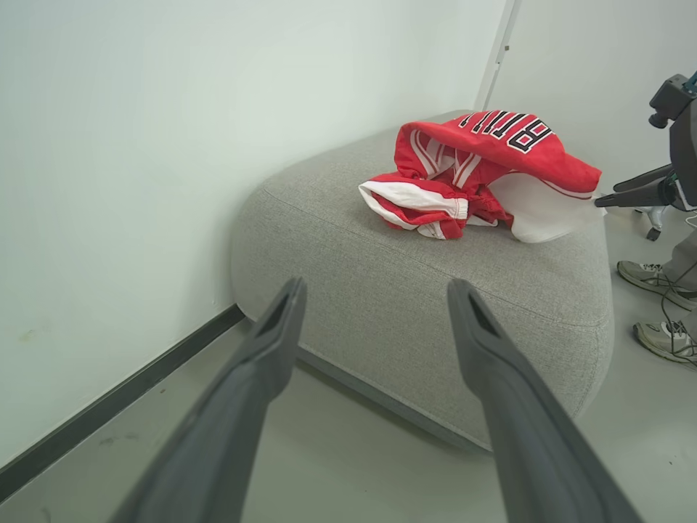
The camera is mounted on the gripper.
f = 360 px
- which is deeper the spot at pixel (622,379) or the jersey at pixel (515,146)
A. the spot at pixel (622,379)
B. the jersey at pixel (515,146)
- A
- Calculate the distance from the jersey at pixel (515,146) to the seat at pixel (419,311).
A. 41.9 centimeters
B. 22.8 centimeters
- B
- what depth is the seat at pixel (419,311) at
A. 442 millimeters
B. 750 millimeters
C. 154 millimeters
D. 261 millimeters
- A
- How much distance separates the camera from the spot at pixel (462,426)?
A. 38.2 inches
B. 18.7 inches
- B
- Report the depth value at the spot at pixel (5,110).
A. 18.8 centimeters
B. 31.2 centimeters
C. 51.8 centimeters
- B
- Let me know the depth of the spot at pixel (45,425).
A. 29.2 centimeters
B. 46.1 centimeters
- B
